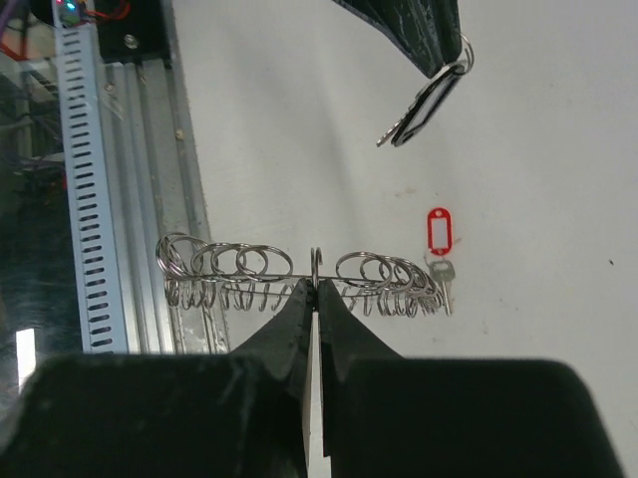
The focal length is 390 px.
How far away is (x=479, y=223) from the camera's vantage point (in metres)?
0.389

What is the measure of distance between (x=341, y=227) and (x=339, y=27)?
0.233m

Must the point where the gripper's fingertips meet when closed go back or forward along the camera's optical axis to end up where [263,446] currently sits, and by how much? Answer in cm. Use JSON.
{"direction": "back", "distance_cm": 11.0}

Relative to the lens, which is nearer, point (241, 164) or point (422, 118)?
point (422, 118)

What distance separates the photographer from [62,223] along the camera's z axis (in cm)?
37.2

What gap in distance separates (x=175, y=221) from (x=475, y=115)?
1.088 feet

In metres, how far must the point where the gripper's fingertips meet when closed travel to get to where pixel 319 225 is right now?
0.233

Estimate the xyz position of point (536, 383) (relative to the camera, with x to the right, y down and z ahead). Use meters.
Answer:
(0.018, 0.012, 0.033)

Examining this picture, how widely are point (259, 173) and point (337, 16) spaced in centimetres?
21.0

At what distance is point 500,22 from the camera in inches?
17.55

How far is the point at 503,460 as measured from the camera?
2.9 centimetres

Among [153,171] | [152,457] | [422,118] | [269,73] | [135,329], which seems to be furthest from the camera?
[269,73]

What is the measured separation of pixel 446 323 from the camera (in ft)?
1.196

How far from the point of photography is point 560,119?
42.0 cm

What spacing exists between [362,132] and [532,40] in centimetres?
23.6

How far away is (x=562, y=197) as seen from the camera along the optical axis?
40.0 centimetres

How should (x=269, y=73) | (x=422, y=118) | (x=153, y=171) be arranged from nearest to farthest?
1. (x=422, y=118)
2. (x=153, y=171)
3. (x=269, y=73)

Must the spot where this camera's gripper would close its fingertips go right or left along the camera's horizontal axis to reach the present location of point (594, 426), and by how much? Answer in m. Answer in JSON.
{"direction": "right", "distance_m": 0.024}

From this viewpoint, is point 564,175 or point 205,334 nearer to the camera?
point 205,334

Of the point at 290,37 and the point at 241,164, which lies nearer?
the point at 241,164

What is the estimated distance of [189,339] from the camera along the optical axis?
1.157 feet

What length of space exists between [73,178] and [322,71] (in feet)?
0.918

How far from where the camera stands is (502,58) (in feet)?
1.426

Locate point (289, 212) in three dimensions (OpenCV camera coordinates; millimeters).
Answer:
(-30, -29, 382)

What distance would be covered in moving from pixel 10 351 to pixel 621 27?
728 mm

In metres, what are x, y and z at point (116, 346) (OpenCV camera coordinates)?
(-0.184, 0.094, 0.347)

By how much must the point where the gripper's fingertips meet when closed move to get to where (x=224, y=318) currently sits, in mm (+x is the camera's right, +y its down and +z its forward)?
(-87, 53, 207)
